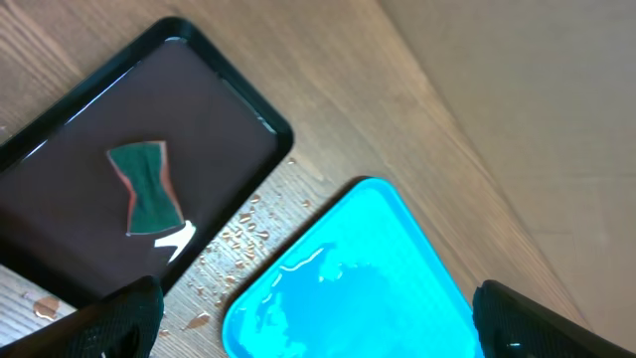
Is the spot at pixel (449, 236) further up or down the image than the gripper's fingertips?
Up
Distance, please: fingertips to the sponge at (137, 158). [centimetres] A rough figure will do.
About 29 centimetres
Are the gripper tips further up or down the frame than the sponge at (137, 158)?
Down
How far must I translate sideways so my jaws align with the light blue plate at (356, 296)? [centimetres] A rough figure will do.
Right by 5 centimetres
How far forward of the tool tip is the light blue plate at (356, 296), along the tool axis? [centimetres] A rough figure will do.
About 27 centimetres
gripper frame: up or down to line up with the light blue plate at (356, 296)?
Down
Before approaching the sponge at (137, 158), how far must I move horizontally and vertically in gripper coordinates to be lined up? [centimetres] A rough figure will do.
Left by 18 centimetres, then down by 5 centimetres
